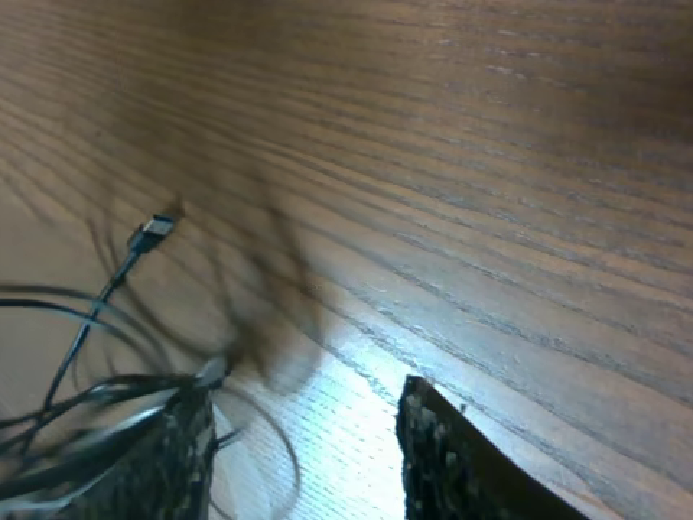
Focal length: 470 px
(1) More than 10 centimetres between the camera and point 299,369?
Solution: yes
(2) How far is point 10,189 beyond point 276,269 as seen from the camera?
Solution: 9.3 centimetres behind.
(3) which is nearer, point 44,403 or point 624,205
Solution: Point 624,205 is nearer.
